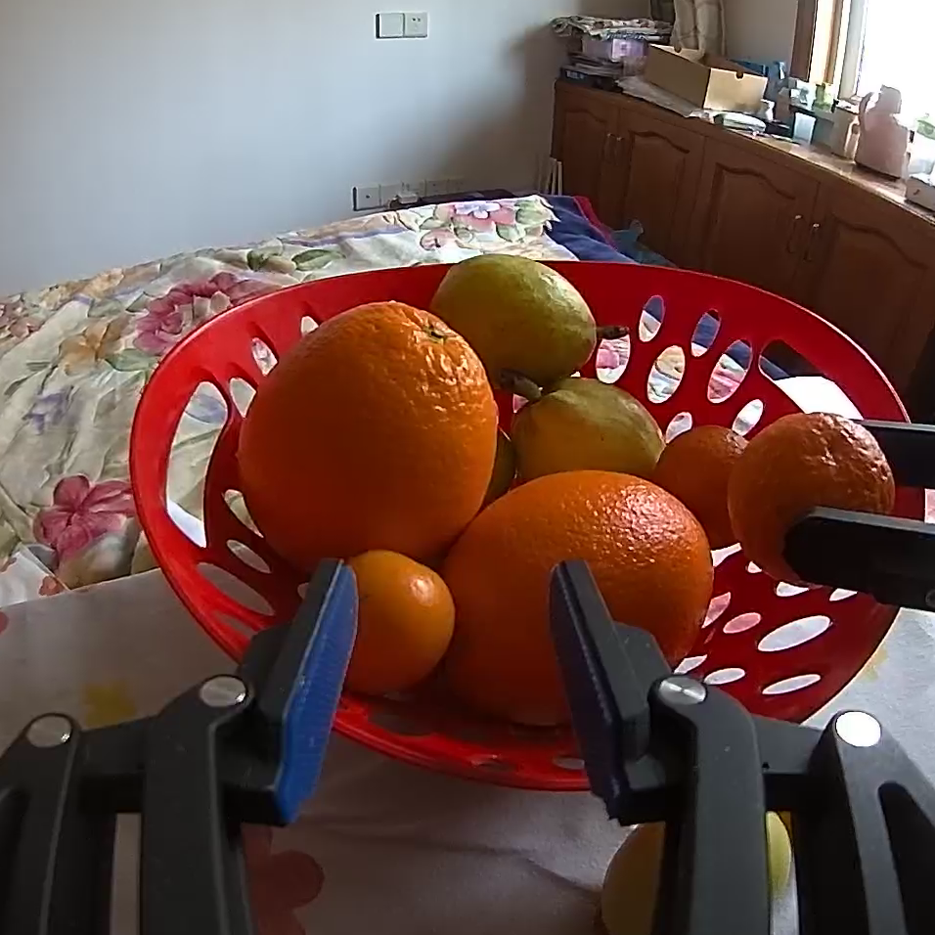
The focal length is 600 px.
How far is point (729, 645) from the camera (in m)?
0.165
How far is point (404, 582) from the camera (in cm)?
14.5
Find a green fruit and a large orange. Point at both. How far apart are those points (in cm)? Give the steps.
Green fruit: pixel (523, 319), depth ≈ 22.6 cm
Large orange: pixel (366, 442), depth ≈ 15.3 cm
Gap in the image plane ≈ 6.6 cm
Depth gap = 22.6 - 15.3 = 7.3 cm
Total distance = sqrt(gap in the image plane^2 + depth gap^2) = sqrt(6.6^2 + 7.3^2) = 9.8 cm
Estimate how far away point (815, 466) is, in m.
0.124
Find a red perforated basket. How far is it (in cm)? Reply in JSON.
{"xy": [795, 659], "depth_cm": 13.1}
